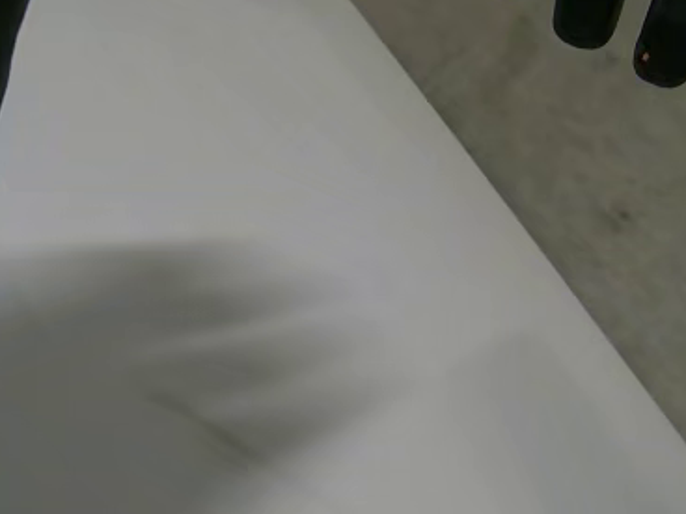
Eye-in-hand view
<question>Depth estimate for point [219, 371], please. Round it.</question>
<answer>About 9 inches.</answer>
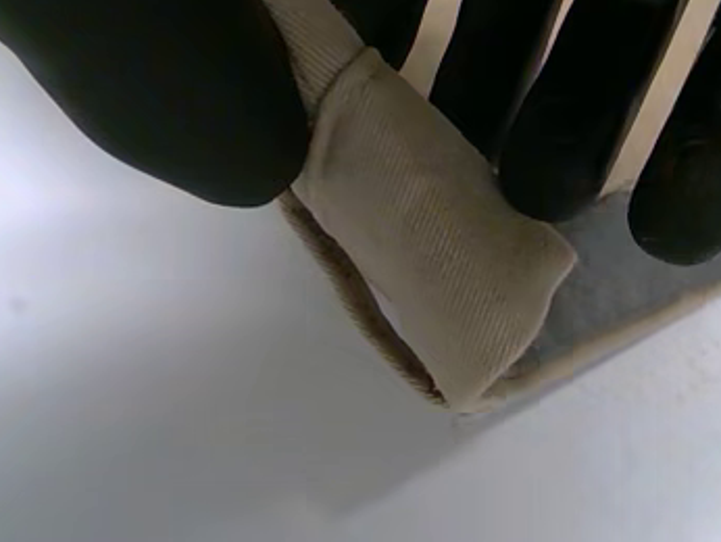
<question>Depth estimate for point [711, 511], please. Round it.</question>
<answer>About 8 inches.</answer>
